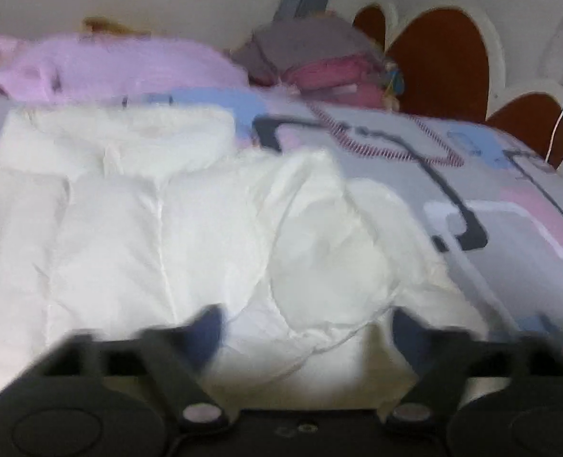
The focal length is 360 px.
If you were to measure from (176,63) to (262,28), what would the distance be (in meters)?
1.06

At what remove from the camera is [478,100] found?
1117 mm

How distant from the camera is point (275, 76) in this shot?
127.3 cm

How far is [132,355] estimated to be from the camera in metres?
0.08

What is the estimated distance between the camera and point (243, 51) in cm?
147.5

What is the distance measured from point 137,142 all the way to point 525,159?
803 millimetres

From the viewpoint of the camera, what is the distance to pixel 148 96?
1.336 ft

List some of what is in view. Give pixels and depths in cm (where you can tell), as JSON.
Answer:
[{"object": "patterned bed sheet", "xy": [522, 238], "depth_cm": 39.3}, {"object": "cream-white puffy jacket", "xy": [164, 233]}]

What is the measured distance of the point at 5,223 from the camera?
18.2cm

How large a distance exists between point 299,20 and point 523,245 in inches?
58.39

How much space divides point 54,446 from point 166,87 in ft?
1.59

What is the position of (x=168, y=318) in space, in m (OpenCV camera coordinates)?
(-0.059, 0.047, 0.175)

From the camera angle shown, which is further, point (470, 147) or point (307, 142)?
point (470, 147)

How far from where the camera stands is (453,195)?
0.42 m

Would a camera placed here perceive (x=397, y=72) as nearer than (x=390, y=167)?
No

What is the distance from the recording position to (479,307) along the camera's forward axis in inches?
10.85

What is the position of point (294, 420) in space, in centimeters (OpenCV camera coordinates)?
(0.2, 3.6, 6.1)

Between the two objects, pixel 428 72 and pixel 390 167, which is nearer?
pixel 390 167
